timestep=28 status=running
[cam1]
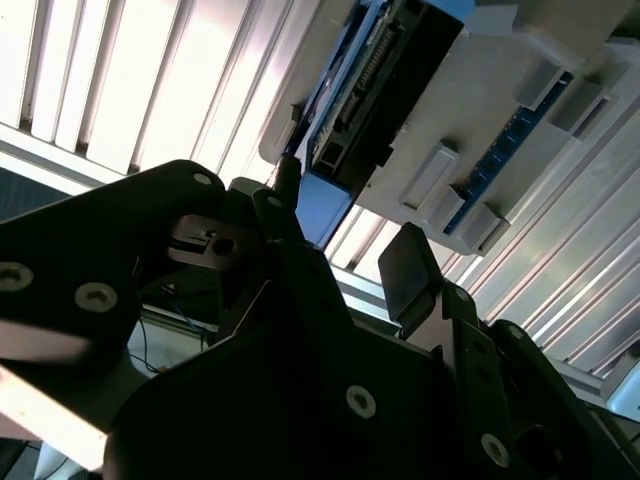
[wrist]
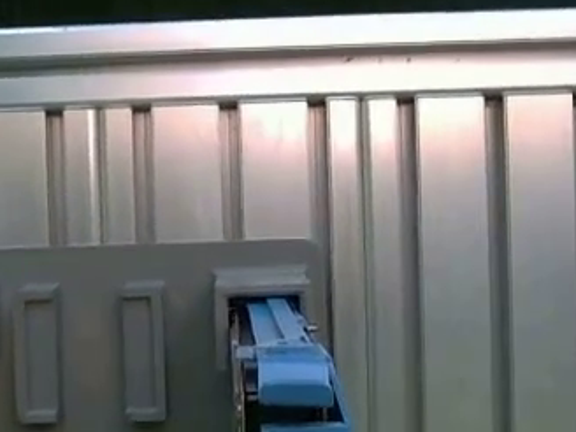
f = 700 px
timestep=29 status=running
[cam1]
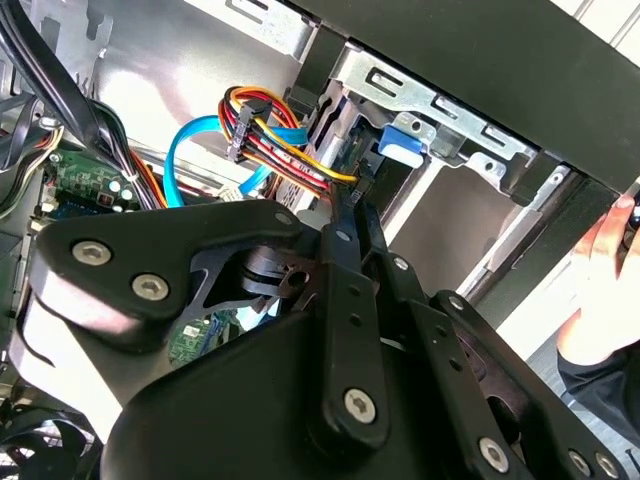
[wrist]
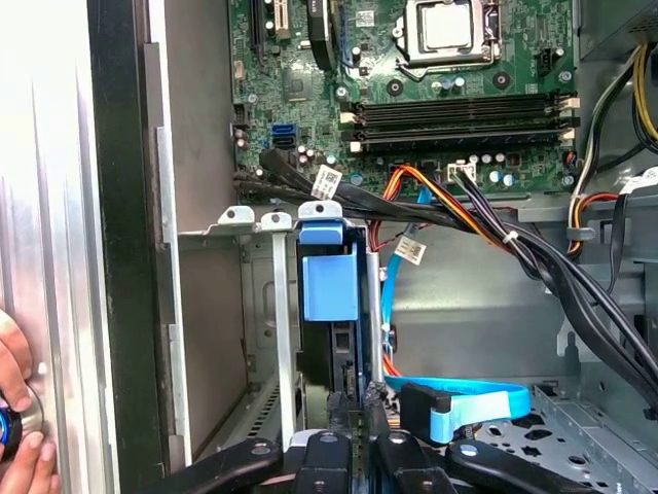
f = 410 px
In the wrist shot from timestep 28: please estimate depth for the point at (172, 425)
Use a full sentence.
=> The depth of the point at (172, 425) is 30.5cm.
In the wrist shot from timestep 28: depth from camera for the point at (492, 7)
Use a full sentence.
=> In camera coordinates, the point at (492, 7) has a depth of 116.3cm.
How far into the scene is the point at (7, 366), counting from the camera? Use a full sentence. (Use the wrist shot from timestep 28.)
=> The point at (7, 366) sits 29.9cm from the camera.
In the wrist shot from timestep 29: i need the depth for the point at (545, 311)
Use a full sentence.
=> The z-distance from the camera to the point at (545, 311) is 31.0cm.
